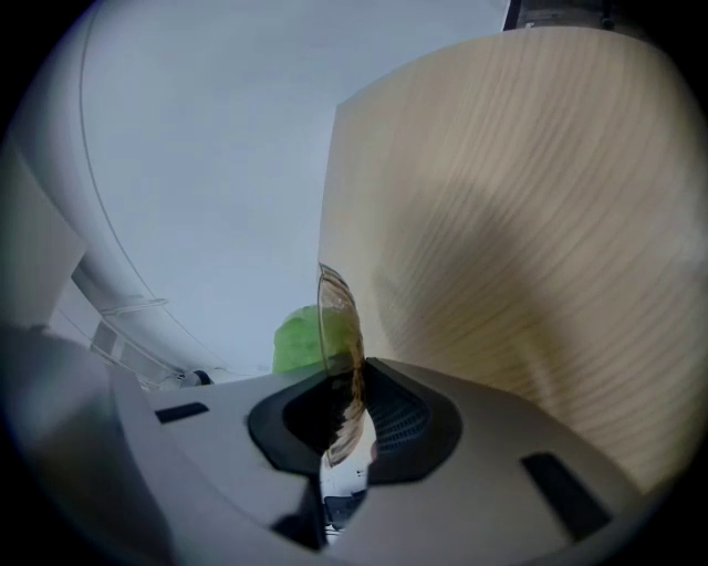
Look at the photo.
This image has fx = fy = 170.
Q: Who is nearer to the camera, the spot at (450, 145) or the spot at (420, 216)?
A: spot at (450, 145)
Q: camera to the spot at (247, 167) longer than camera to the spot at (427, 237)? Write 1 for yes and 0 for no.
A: 1
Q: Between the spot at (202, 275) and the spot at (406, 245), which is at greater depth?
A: spot at (202, 275)
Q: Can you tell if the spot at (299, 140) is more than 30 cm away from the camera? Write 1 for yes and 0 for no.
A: 1
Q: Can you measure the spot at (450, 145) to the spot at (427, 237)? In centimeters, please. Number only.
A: 7.0
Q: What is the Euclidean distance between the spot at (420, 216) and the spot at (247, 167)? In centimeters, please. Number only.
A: 77.9
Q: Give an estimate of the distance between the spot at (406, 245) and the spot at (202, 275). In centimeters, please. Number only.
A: 125.3
